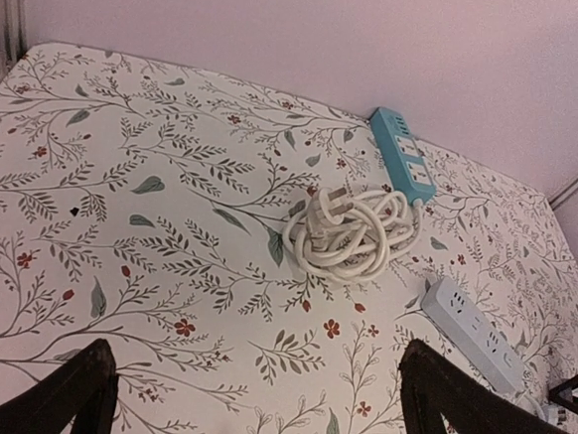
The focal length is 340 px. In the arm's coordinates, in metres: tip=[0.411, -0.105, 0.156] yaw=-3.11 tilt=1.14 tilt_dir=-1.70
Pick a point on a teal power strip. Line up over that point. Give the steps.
Teal power strip: at (404, 163)
Where the gripper would land: (185, 395)
Offset right in the picture ≈ 0.246 m
Offset up in the picture ≈ 0.273 m
Picture right, in the arm's axes = (cos(yaw), sin(yaw)) = (cos(-3.11), sin(-3.11)) = (-1.000, -0.032)
Picture up, in the arm's axes = (-sin(yaw), cos(yaw)) = (0.032, -1.000)
Move = offset right × picture right + offset up × picture up = 0.246 × (-1.000, -0.032) + 0.273 × (0.032, -1.000) = (-0.237, -0.281) m
Target = tip + move = (0.411, -0.105) + (-0.237, -0.281) = (0.174, -0.386) m
Length of the move = √((-0.237)² + (-0.281)²) = 0.368 m
Lined up to begin with (within 0.02 m)? 0.368 ≥ 0.02, so no
